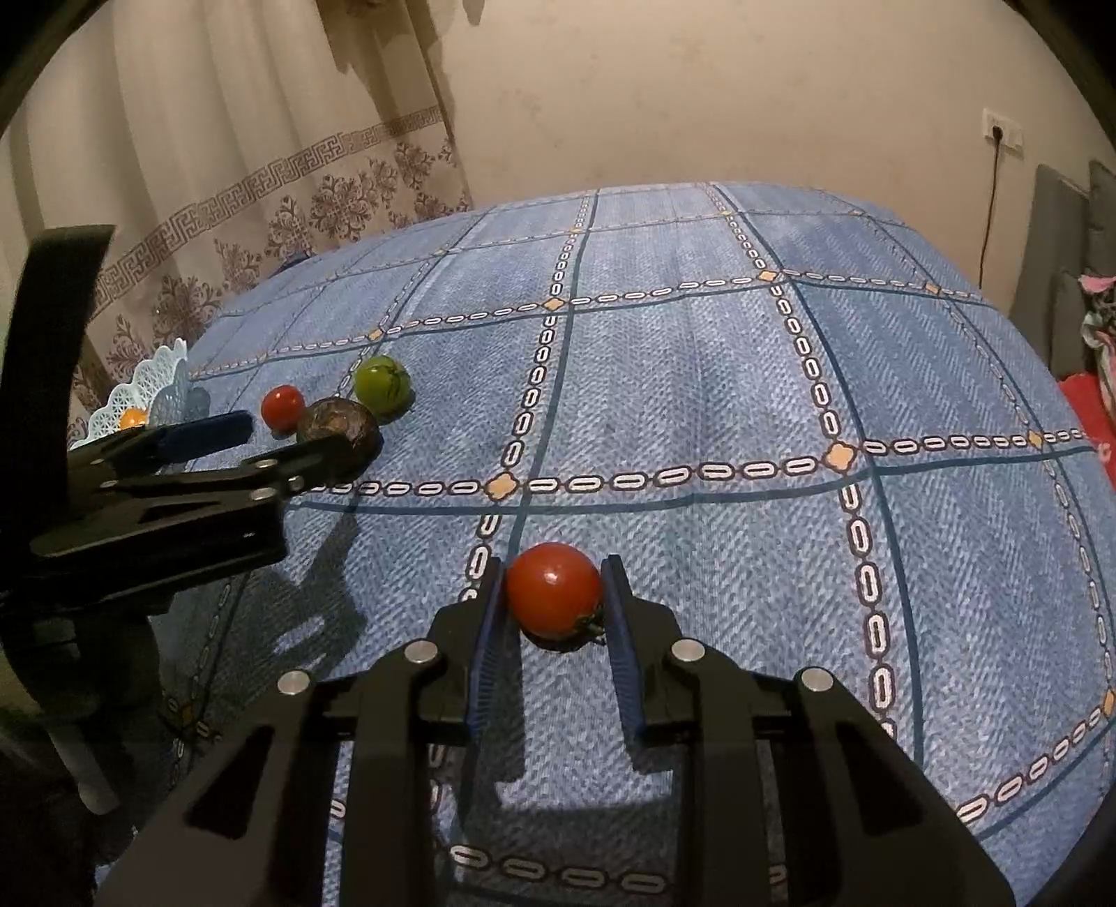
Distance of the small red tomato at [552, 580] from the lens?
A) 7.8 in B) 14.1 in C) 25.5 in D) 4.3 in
D) 4.3 in
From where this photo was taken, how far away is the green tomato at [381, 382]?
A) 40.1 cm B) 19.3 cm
B) 19.3 cm
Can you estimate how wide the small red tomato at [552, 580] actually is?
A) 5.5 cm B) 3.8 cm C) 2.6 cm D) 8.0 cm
C) 2.6 cm
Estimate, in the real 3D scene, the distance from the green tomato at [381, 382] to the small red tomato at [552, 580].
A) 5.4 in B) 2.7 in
A) 5.4 in
